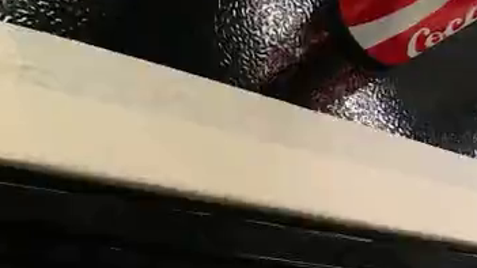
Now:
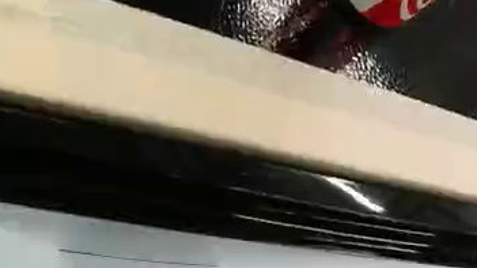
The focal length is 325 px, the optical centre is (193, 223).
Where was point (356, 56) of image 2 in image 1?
[358, 90]
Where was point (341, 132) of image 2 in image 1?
[336, 182]
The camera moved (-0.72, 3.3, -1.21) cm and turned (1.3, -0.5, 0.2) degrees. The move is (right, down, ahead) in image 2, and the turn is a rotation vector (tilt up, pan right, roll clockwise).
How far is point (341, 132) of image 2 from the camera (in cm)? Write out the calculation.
Same point in image 1: (336, 182)
Lens distortion: small
Without the rotation = (336, 182) rotated by (-1.3, 0.5, -0.2) degrees = (339, 189)
Parallax in y = 189 - 132 = 57 px
Pixels from centre = 189 - 223 = -34 px
Depth = (focal length * move down - pixels from centre * move ahead) / parallax = (325 * 3.3 - (-34) * (-1.21)) / 57 = (1072.5 - 41.14) / 57 = 1031.36 / 57 = 18.1 cm
